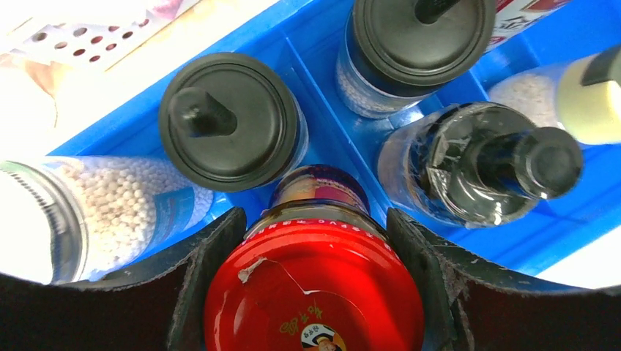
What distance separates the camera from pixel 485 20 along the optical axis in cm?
13.4

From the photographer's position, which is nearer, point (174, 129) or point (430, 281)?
point (430, 281)

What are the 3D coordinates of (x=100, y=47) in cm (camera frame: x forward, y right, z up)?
(22.1, -15.2, 9.0)

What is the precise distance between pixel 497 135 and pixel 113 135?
7.49 inches

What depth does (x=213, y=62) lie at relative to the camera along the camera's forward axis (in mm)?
136

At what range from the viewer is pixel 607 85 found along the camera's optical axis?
14.0 cm

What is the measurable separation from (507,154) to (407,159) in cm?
5.5

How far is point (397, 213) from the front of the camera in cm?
13.5

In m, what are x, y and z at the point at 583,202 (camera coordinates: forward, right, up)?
(0.188, 0.161, -0.016)

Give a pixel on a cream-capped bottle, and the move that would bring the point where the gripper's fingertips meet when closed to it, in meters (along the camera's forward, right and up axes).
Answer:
[593,103], offset (-0.002, 0.130, 0.053)

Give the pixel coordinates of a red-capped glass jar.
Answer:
[315,300]

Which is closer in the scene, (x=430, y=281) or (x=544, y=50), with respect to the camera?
(x=430, y=281)

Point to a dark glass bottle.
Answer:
[499, 165]

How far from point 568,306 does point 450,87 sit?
198 mm

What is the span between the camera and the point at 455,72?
0.452 feet

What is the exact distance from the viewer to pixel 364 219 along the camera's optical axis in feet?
0.350

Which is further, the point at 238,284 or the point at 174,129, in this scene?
the point at 174,129

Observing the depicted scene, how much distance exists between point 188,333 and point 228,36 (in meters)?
0.142

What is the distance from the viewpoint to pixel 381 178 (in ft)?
0.721

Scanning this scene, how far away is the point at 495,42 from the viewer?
7.58 inches
